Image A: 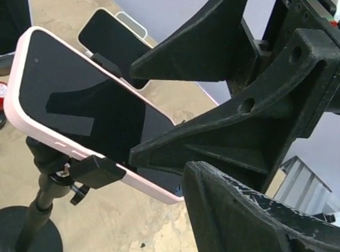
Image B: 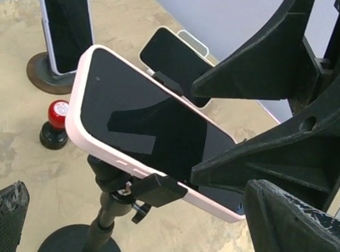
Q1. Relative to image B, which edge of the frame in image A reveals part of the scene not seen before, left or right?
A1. right

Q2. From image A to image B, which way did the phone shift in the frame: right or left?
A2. right

